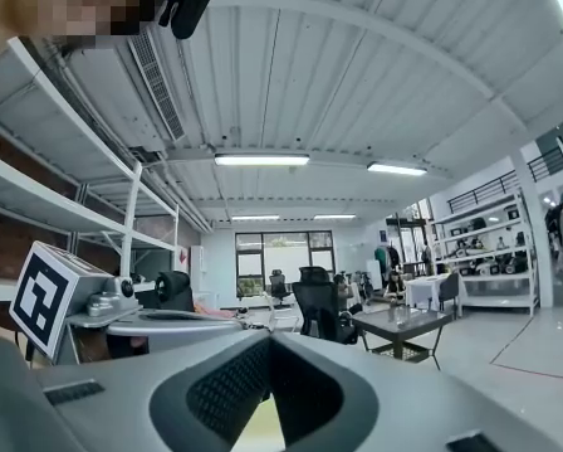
Q: Would you say the point at 220,83 or the point at 130,163 is farther from the camera?
A: point at 130,163
Q: 3 meters: is the point at 277,273 farther than that from the camera?
A: Yep
Q: Does the point at 351,84 fall at a range of less than 3 meters from the camera?
A: Yep
